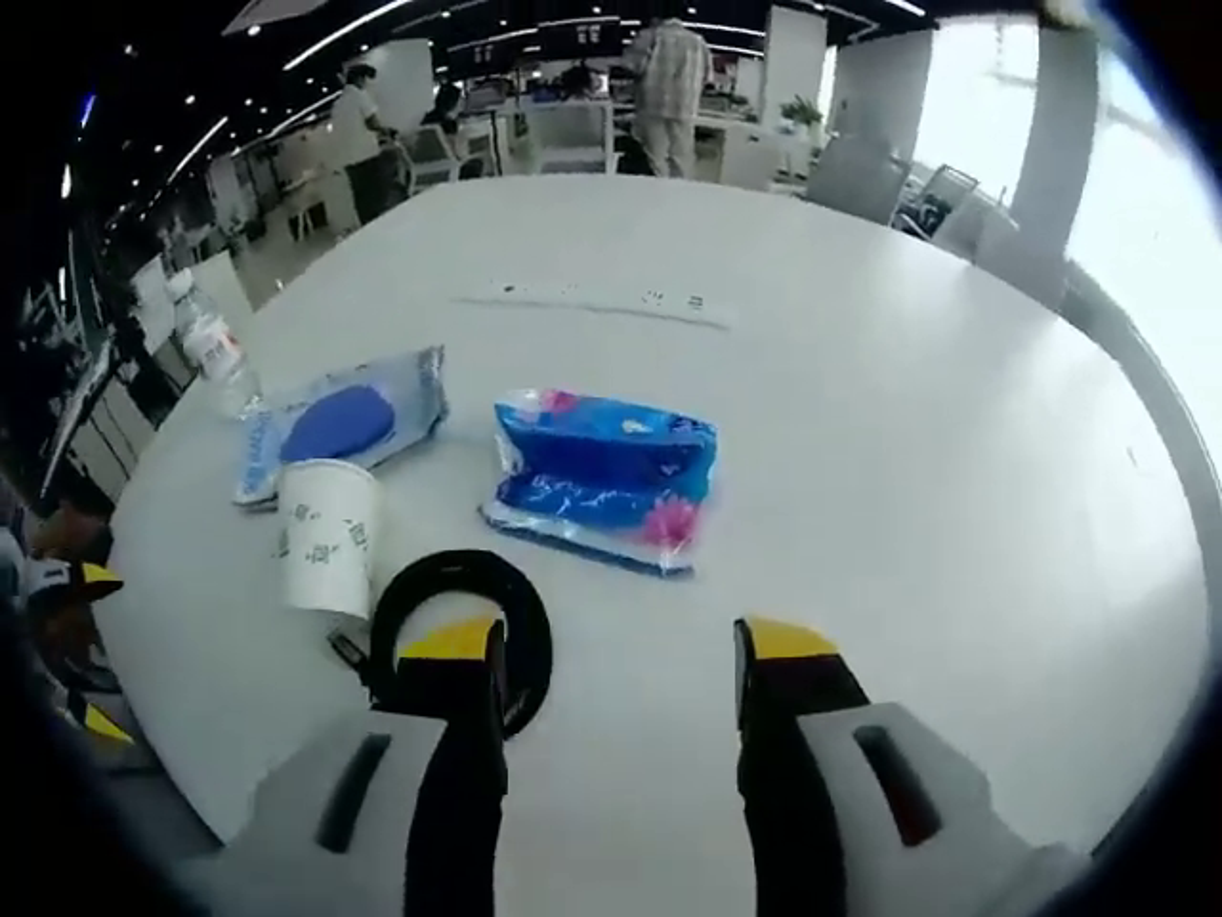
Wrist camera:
Q1. To tow the white paper cup toward the nearer side edge of the picture, do you pull it left?
A1. yes

Q2. A person stands across from the camera looking straight at it. To that person, is the blue printed plastic packet at (604,482) on the left or right side of the white paper cup?
A2. left

